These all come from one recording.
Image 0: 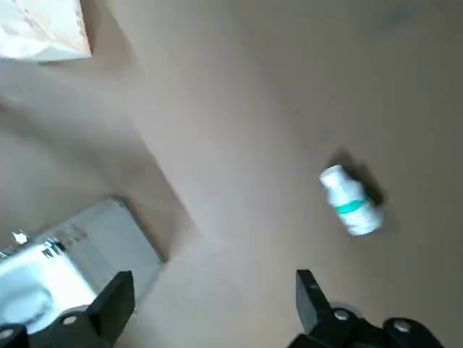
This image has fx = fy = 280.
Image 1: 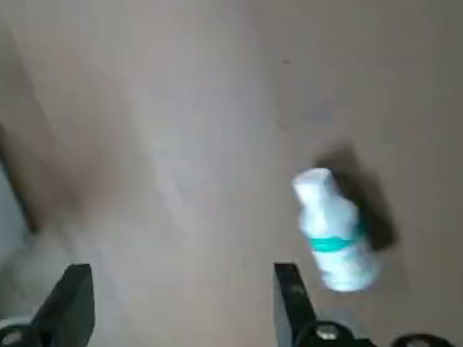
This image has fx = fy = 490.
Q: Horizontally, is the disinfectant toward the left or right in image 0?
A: right
